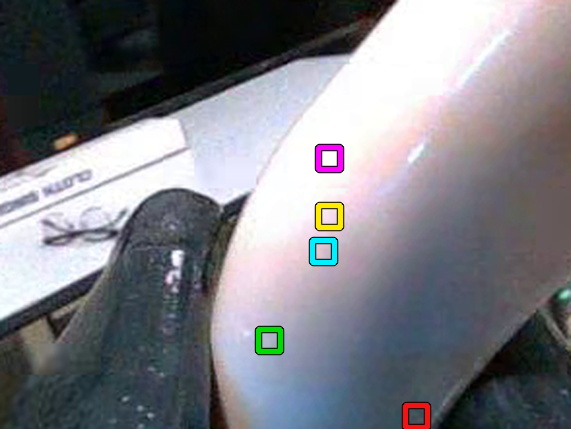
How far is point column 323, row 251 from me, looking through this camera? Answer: 61 mm
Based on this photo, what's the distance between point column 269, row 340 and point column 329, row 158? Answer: 15 mm
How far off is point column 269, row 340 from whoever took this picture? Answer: 64 mm
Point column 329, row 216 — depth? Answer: 61 mm
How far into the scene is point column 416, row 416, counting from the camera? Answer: 64 mm
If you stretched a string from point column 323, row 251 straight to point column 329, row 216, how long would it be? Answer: 3 mm
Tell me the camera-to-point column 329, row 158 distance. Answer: 62 mm
